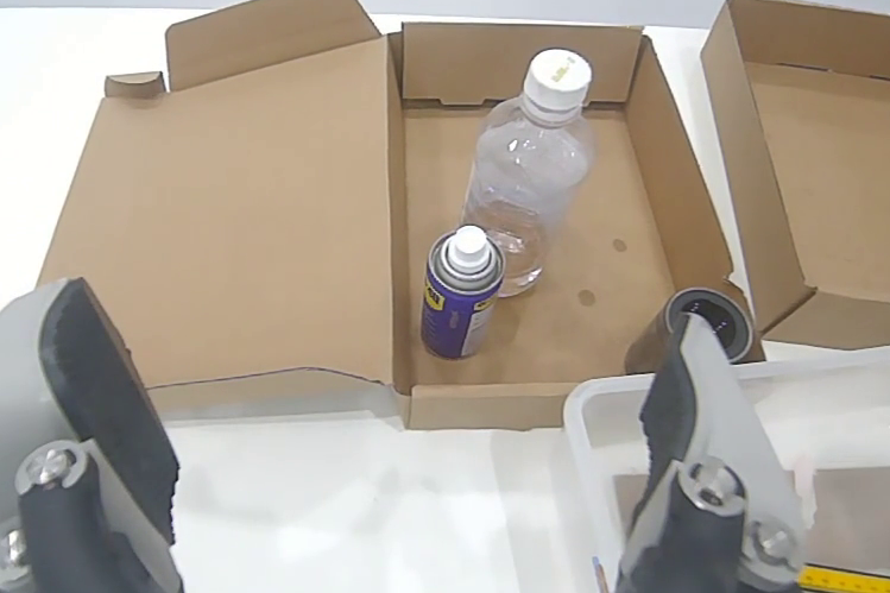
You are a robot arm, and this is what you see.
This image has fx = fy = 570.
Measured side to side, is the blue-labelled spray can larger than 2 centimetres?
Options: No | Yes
Yes
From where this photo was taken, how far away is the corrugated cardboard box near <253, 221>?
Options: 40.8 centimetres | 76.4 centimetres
40.8 centimetres
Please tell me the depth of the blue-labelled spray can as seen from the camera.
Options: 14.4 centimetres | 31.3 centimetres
31.3 centimetres
